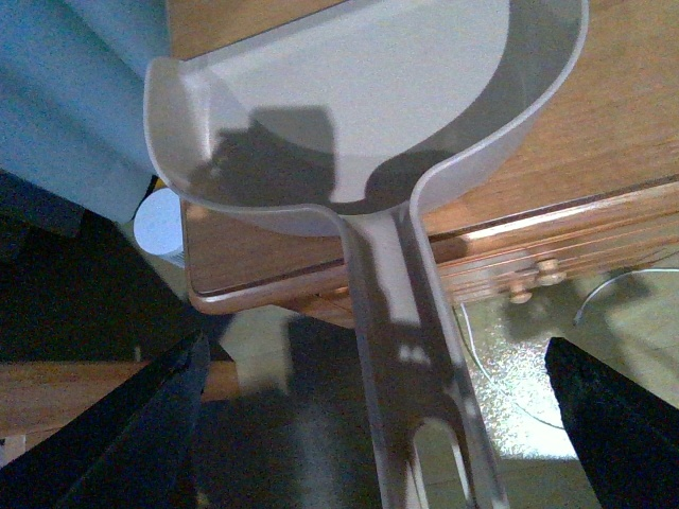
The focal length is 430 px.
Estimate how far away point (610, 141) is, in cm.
21.1
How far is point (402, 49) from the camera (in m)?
0.248
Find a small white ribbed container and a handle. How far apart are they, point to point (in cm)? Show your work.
Small white ribbed container: pixel (159, 244), depth ≈ 64.3 cm
Handle: pixel (416, 375), depth ≈ 13.4 cm
Difference in the image plane ≈ 30.4 cm
Depth difference = 64.3 − 13.4 = 50.9 cm
Straight-line distance = √(difference in the image plane² + depth difference²) = √(30.4² + 50.9²) = 59.3 cm
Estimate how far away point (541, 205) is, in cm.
21.1
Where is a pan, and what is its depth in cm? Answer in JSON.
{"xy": [347, 121], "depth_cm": 24.7}
